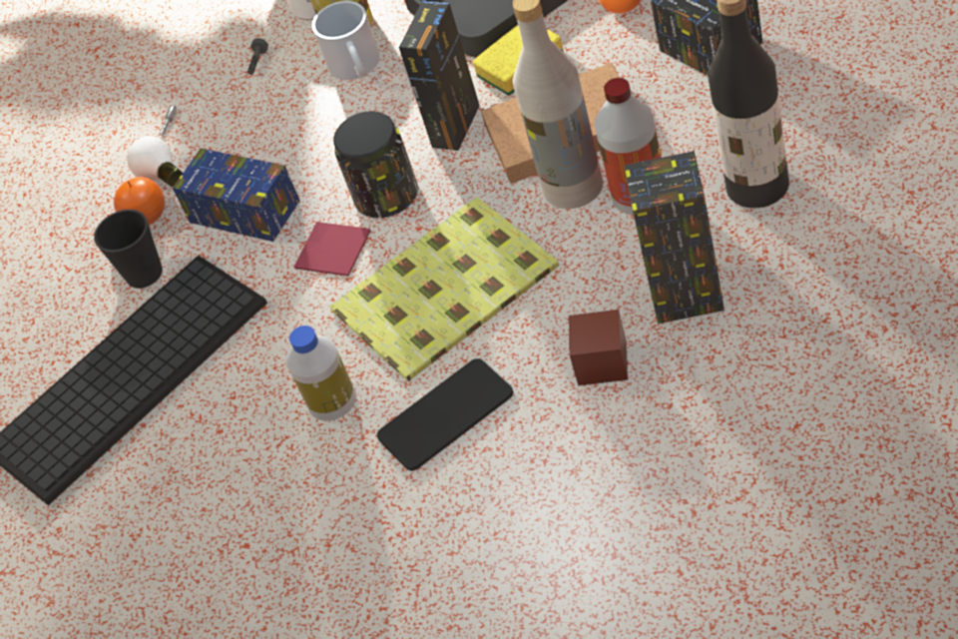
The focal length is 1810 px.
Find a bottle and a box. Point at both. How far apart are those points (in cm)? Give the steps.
Bottle: pixel (319, 374), depth ≈ 202.1 cm
Box: pixel (675, 237), depth ≈ 195.9 cm
Gap across the image ≈ 41.7 cm
Depth gap = 202.1 - 195.9 = 6.2 cm
Total distance = √(gap across the image² + depth gap²) = √(41.7² + 6.2²) = 42.2 cm
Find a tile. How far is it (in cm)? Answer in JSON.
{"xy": [332, 249], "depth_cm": 224.8}
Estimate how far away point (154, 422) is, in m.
2.14
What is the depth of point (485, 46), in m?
2.40
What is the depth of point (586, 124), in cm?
213.4
